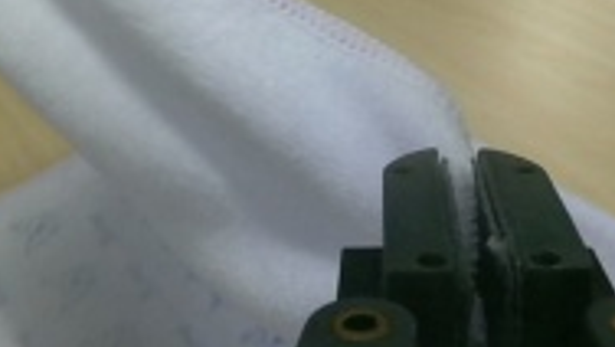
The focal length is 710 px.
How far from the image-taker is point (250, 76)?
13.1cm

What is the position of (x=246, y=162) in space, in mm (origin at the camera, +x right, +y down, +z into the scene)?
(-11, -2, 135)

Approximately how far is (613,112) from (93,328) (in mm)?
326

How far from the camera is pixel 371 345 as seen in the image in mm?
65

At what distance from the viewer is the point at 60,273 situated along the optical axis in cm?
41.0

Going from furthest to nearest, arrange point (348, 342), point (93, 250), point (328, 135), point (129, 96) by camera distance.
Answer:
point (93, 250) > point (129, 96) > point (328, 135) > point (348, 342)

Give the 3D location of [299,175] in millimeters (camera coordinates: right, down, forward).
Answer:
(-1, 0, 125)

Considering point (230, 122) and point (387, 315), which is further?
point (230, 122)

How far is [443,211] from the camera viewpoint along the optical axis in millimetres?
87

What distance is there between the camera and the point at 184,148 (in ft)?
0.495

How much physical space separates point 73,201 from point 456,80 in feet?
0.835

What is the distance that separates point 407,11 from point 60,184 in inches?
10.79

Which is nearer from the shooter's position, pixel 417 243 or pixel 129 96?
pixel 417 243

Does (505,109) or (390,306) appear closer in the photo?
(390,306)

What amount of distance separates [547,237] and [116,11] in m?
0.120

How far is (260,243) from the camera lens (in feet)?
0.463

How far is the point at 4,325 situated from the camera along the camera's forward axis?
15.37 inches

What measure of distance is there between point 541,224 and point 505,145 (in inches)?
13.90

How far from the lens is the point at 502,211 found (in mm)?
88

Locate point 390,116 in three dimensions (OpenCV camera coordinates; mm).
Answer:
(15, -10, 121)

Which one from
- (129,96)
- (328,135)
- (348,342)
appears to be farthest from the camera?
(129,96)

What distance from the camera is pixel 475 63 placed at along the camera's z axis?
48.2cm
